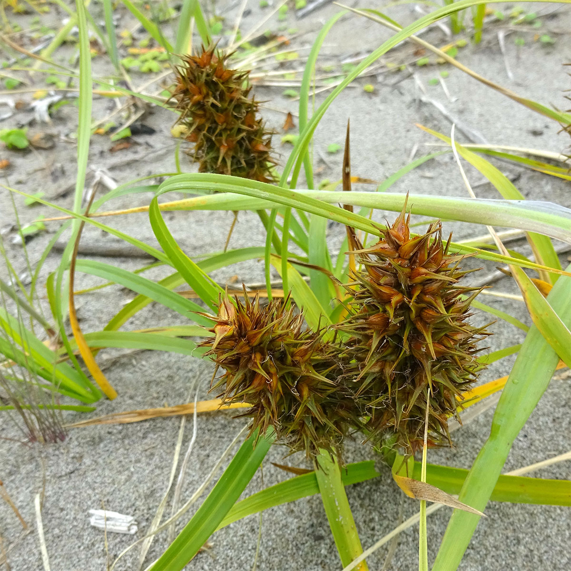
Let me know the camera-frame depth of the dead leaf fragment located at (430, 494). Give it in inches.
5.4in
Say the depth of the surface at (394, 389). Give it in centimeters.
12.9cm
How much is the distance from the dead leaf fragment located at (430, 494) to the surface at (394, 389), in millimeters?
28mm
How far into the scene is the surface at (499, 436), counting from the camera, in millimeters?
147mm
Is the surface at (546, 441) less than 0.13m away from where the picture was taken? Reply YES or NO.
NO
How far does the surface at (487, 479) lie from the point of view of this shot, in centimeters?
14.4cm
